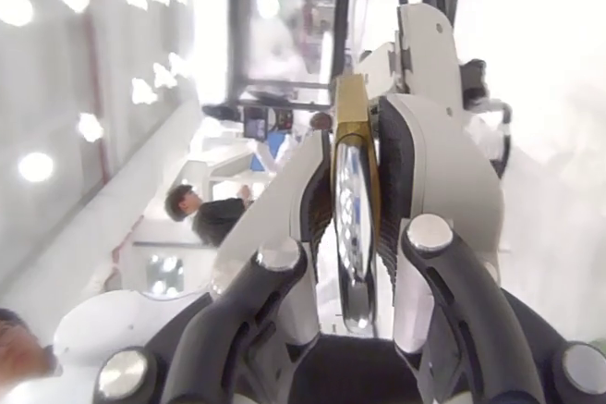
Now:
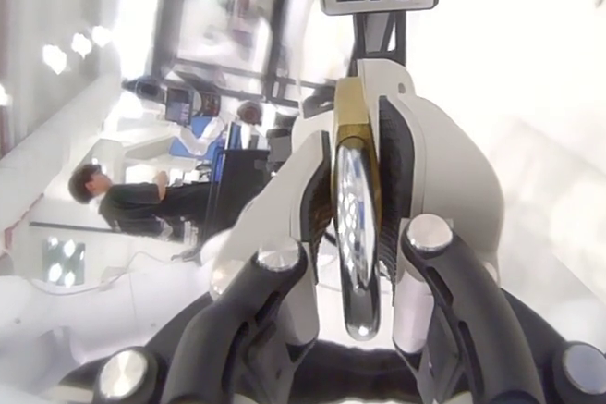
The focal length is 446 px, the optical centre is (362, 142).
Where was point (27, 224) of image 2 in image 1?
[130, 244]
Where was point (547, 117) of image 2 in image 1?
out of view
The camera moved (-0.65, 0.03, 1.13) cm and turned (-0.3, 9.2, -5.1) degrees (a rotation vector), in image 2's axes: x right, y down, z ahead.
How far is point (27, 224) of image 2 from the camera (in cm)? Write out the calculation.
In image 1: (130, 244)
Lens distortion: too large to triangulate
Estimated depth ≈ 469.2 cm
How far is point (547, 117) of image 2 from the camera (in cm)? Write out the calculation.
In image 1: out of view, so can't triangulate
Estimated depth ≈ 37.8 cm
